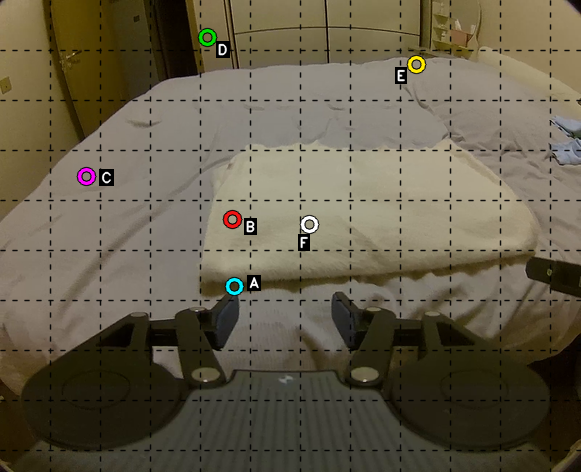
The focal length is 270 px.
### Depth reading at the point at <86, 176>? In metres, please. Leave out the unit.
0.509

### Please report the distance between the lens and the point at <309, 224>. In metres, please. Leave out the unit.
0.283

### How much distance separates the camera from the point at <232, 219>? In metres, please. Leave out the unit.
0.296

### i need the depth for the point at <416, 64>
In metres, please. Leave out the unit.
0.989

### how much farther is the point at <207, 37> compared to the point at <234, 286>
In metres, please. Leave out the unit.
1.396

